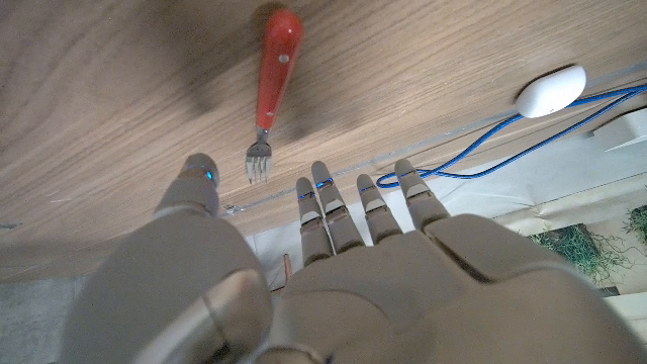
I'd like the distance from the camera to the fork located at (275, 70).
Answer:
12 cm
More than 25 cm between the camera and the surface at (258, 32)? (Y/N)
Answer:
N
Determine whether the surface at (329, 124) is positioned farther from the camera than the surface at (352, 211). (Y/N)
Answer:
N
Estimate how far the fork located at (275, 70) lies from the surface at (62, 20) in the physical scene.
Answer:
9 cm
